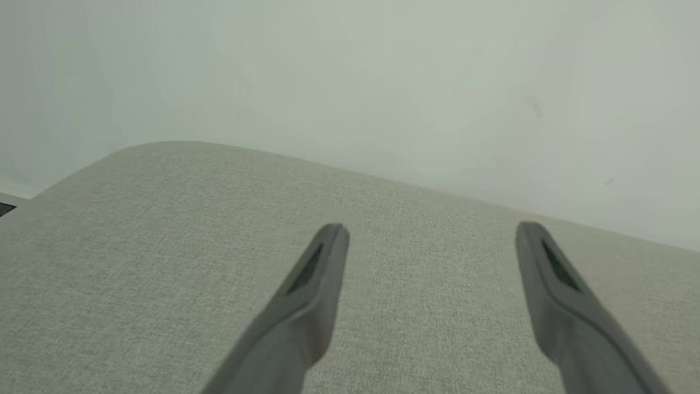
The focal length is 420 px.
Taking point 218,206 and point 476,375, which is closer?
point 476,375

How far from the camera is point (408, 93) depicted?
54.8 centimetres

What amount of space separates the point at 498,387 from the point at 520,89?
406 mm

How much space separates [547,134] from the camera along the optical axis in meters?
0.545

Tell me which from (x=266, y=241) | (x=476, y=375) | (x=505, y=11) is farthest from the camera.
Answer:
(x=505, y=11)

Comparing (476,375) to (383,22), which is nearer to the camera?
(476,375)

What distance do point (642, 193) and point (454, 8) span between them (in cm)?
38.3

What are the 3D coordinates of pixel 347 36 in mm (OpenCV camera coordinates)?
(-4, -200, 527)

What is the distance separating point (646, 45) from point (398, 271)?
0.446m

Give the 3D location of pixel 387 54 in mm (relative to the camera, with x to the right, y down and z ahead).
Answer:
(47, -181, 529)

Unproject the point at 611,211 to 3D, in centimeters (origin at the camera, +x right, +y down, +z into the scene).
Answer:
(38.4, 2.3, 57.8)

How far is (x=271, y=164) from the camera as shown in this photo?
0.442m

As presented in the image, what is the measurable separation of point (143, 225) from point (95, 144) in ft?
1.281

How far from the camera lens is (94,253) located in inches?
12.01

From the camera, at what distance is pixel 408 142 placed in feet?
1.909

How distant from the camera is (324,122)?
586 millimetres

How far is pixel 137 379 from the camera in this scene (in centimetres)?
22.7

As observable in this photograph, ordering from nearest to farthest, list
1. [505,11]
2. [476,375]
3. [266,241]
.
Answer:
[476,375]
[266,241]
[505,11]

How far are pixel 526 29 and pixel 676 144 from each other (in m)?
0.274

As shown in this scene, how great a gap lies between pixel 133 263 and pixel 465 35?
0.422m

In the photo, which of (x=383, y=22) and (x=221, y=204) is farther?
(x=383, y=22)

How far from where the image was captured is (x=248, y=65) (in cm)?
56.3

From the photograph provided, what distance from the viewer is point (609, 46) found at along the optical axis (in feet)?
1.576
